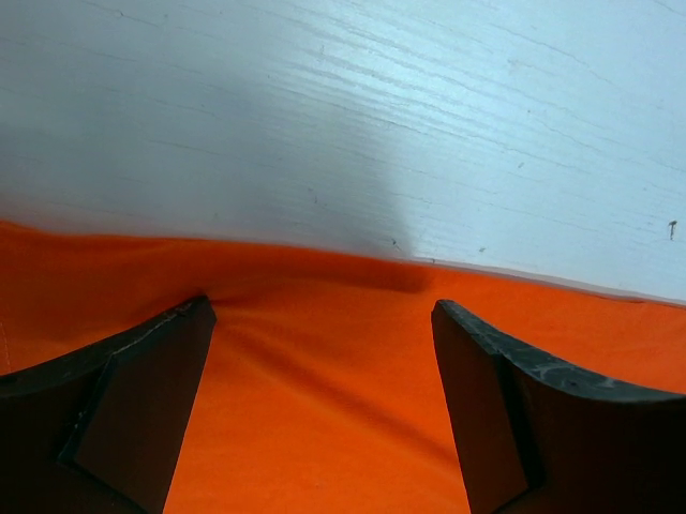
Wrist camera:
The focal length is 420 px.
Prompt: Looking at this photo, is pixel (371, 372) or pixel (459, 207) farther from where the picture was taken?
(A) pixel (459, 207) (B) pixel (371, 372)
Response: B

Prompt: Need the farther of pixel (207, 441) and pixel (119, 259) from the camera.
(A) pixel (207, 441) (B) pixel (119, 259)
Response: A

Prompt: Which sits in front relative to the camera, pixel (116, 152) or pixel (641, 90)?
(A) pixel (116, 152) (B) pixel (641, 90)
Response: A

